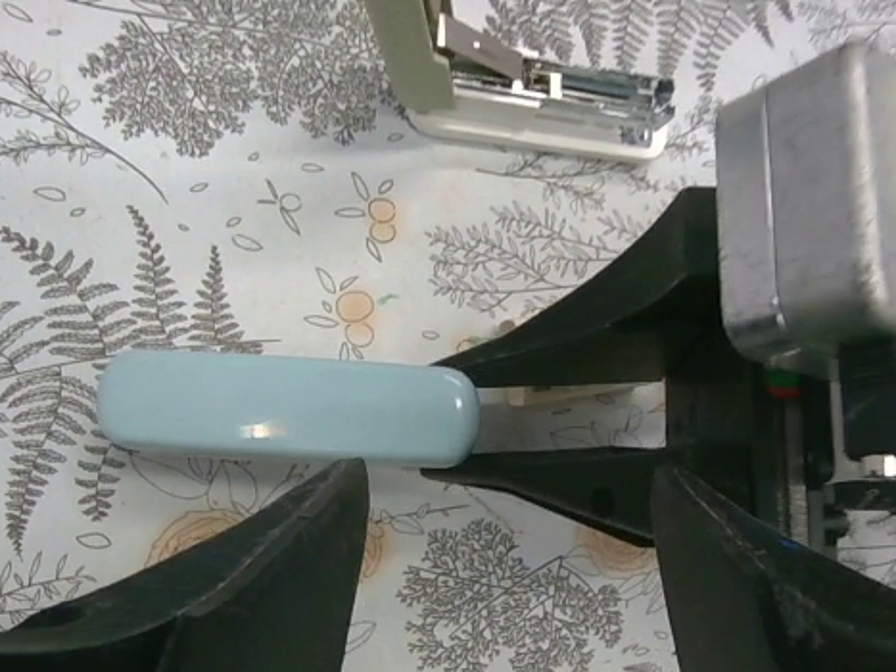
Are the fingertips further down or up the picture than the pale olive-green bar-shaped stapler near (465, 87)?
In the picture, the fingertips appear further down.
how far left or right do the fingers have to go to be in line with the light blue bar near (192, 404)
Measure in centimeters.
It's 8.7cm to the left.
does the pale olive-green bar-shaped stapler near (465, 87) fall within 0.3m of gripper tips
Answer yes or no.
Yes.
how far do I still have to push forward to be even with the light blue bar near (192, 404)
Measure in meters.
0.046m.
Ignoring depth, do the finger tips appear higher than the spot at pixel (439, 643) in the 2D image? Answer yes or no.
Yes.
